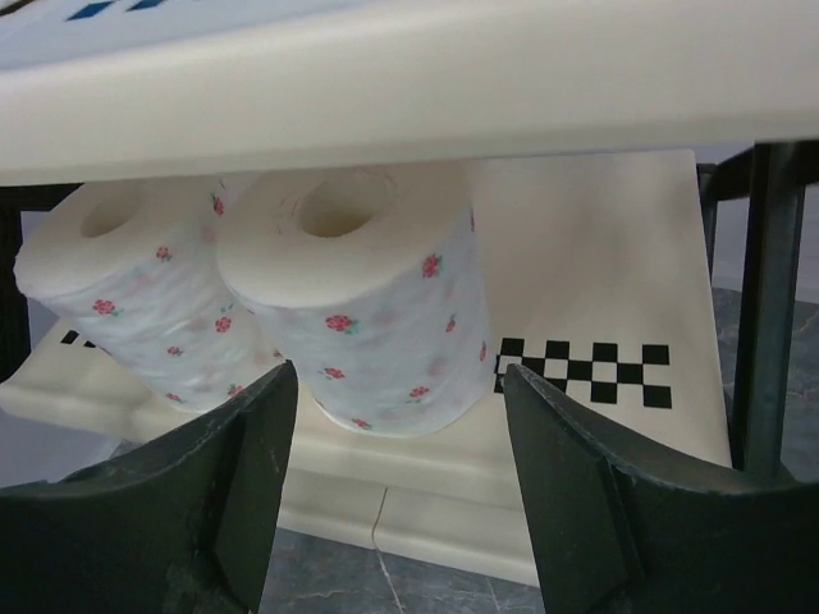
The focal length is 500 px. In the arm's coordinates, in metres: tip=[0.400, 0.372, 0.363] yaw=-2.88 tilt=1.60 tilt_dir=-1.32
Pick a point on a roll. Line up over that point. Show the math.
Roll: pixel (351, 262)
Spot straight below the gripper: (400, 377)
Offset right in the picture ≈ -0.017 m
Offset up in the picture ≈ 0.051 m
Picture right, in the arm's axes = (cos(yaw), sin(yaw)) = (cos(-2.88), sin(-2.88)) = (-0.966, -0.259)
Picture up, in the arm's axes = (-sin(yaw), cos(yaw)) = (0.259, -0.966)
Move = offset right * picture right + offset up * picture up = -0.017 * (-0.966, -0.259) + 0.051 * (0.259, -0.966) = (0.030, -0.045) m
Target = tip + move = (0.400, 0.372) + (0.030, -0.045) = (0.430, 0.327) m
Distance to move = sqrt(0.030^2 + (-0.045)^2) = 0.054 m
Lined up before moving (within 0.02 m)? 0.054 >= 0.02, so no
